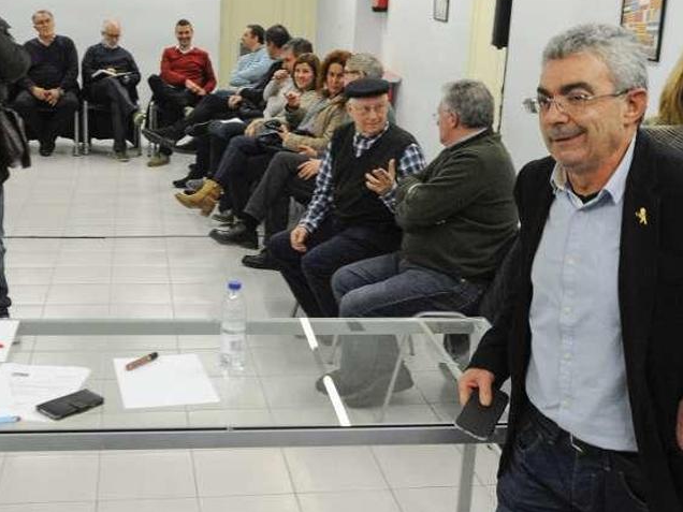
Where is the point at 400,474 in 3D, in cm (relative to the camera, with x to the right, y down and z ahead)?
(19, 70, 313)

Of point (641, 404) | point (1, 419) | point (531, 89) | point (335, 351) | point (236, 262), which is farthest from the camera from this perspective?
point (236, 262)

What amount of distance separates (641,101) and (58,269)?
442cm

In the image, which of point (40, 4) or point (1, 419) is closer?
point (1, 419)

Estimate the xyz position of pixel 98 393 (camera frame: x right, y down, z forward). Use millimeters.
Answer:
(-505, 286, 2062)

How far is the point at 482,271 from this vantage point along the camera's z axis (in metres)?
3.35

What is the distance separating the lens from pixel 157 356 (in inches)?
91.3

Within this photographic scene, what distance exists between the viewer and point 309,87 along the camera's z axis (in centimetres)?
626

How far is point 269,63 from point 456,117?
4998 millimetres

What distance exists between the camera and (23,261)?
5.52 m

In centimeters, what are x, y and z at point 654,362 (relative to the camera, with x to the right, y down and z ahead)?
(46, 16, 142)

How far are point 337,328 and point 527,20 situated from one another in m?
2.84

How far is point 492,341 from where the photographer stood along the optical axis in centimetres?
179

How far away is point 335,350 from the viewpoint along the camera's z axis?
7.81 feet

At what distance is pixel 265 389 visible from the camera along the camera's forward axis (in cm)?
214

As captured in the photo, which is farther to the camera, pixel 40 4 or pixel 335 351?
pixel 40 4

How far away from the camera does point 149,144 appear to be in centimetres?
956

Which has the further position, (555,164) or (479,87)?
(479,87)

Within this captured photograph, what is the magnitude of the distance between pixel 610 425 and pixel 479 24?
4.41 m

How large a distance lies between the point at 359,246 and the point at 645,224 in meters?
2.59

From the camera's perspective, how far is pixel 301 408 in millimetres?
2042

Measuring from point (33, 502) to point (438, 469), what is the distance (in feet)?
4.07

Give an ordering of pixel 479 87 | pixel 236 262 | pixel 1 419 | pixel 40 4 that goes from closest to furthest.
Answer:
pixel 1 419 < pixel 479 87 < pixel 236 262 < pixel 40 4
